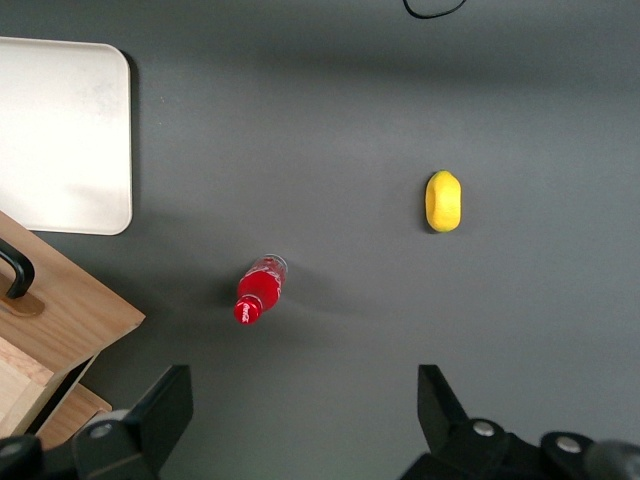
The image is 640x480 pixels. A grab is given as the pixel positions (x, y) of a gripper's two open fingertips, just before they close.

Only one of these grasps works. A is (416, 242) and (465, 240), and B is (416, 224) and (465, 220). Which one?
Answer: B

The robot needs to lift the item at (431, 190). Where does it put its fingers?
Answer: [[418, 198], [462, 205]]

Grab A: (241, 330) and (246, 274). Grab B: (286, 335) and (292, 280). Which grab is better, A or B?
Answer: A

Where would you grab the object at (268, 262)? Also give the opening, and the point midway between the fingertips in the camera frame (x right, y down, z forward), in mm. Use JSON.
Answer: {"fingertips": [[218, 296], [284, 302]], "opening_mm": 74, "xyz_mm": [-82, 66, 432]}

